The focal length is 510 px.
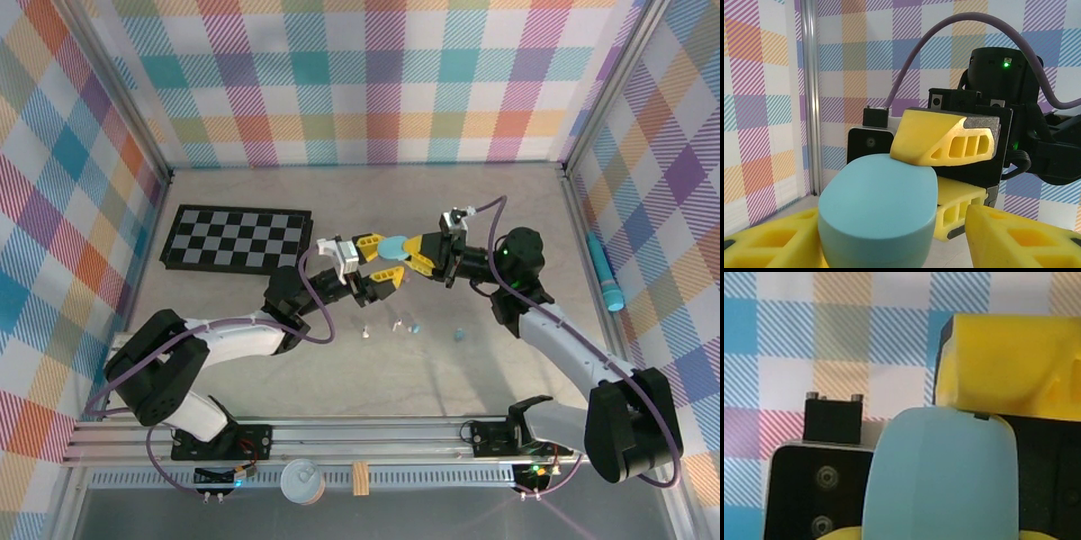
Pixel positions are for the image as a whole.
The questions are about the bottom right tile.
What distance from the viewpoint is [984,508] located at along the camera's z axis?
9.0 cm

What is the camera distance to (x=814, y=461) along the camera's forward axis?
0.610 ft

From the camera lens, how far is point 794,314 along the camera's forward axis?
0.776 m

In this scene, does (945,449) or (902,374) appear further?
(902,374)

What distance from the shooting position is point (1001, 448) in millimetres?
96

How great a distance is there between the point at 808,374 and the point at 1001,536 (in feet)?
2.414

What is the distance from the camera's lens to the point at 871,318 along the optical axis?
76.5cm

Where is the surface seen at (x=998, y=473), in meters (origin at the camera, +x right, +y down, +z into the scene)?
(0.018, 0.012, 0.093)

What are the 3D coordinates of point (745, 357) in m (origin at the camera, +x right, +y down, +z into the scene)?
(-0.244, -0.077, 0.806)

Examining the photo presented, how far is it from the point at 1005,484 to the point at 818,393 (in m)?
0.734

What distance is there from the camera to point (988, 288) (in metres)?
0.734

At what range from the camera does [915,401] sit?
797 mm

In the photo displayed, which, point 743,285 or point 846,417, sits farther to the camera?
point 743,285

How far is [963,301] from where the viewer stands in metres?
0.743

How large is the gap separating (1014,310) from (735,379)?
0.447m

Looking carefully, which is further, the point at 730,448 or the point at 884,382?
the point at 730,448

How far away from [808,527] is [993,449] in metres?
0.109
